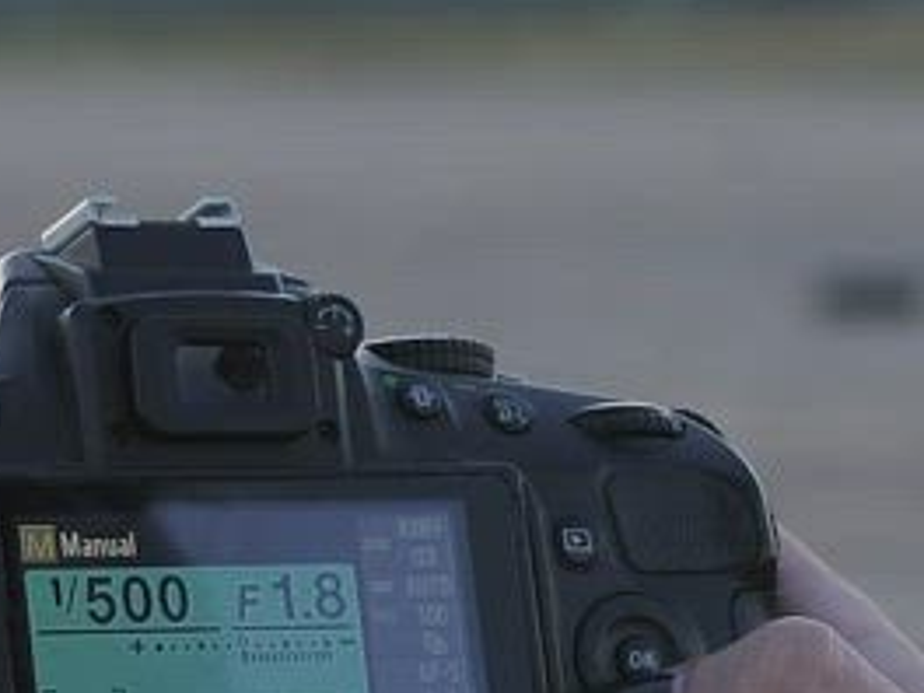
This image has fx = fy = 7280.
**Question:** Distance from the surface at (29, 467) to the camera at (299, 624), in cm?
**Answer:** 3.9

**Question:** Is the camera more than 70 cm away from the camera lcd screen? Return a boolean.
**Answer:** True

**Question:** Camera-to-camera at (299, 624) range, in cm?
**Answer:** 90.4

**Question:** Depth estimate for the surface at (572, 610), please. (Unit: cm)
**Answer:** 93.7

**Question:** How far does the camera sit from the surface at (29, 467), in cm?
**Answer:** 90.7

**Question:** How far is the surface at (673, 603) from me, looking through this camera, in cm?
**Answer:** 94.9

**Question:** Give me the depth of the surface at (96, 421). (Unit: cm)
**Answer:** 91.4

